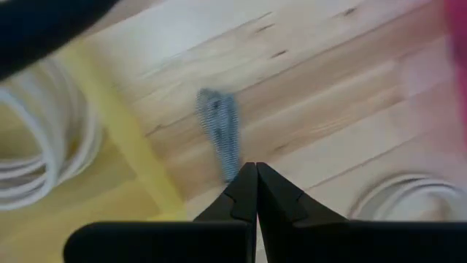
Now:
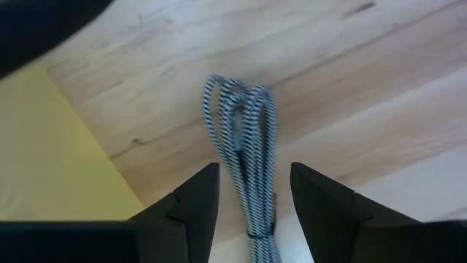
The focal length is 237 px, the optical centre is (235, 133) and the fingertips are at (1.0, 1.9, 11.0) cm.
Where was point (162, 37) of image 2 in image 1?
[176, 68]
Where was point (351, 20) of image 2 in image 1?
[274, 59]
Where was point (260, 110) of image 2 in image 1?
[228, 108]
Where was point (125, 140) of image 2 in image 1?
[154, 125]
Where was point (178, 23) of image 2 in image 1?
[185, 61]
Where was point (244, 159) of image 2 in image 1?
[220, 135]
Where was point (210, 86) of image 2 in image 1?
[201, 94]
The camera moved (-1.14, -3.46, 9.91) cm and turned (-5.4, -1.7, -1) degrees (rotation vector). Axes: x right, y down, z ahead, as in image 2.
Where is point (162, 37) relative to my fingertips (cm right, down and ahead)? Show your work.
Match in image 1: (176, 68)
Lens distortion: small
Without the rotation = (176, 68) rotated by (5.4, 1.7, 1) degrees = (183, 43)
Parallax in x = 183 - 162 = 21 px
Pixels from centre = 183 - 235 = -52 px
Depth = (focal length * move right - pixels from centre * move ahead) / parallax = (237 * (-1.14) - (-52) * 9.91) / 21 = (-270.18 - (-515.32)) / 21 = 245.14 / 21 = 11.7 cm
Right of the camera = (x - centre x) * depth / focal length = (162 - 235) * 11.7 / 237 = -3.6 cm
Down from the camera = (y - centre y) * depth / focal length = (37 - 133) * 11.7 / 237 = -4.7 cm
From the fingertips = (right, down, depth) - fingertips = (-3.6, -4.7, 11.7) - (1.0, 1.9, 11.0) = (-4.6, -6.6, 0.7) cm
Between the fingers? no
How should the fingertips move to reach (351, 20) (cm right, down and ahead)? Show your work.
Match in image 1: (274, 59)
Lens distortion: small
Without the rotation = (274, 59) rotated by (5.4, 1.7, 1) degrees = (284, 34)
Parallax in x = 284 - 351 = -67 px
Pixels from centre = 284 - 235 = 49 px
Depth = (focal length * move right - pixels from centre * move ahead) / parallax = (237 * (-1.14) - 49 * 9.91) / (-67) = (-270.18 - 485.59) / (-67) = -755.77 / (-67) = 11.3 cm
Right of the camera = (x - centre x) * depth / focal length = (351 - 235) * 11.3 / 237 = 5.5 cm
Down from the camera = (y - centre y) * depth / focal length = (20 - 133) * 11.3 / 237 = -5.4 cm
From the fingertips = (right, down, depth) - fingertips = (5.5, -5.4, 11.3) - (1.0, 1.9, 11.0) = (4.5, -7.3, 0.3) cm
Between the fingers? no
